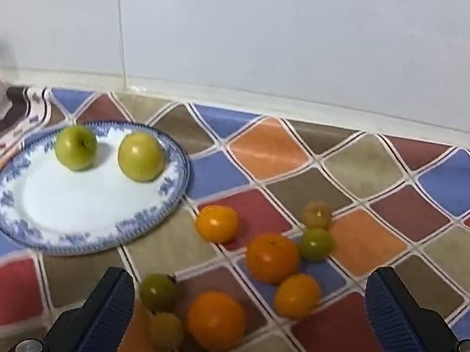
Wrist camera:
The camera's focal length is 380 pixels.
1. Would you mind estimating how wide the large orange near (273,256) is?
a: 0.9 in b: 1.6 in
b
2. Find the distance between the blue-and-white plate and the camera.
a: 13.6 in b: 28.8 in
a
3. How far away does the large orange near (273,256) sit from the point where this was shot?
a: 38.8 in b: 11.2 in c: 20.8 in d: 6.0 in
b
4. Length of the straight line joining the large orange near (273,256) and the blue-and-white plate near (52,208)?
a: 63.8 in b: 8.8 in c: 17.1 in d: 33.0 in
b
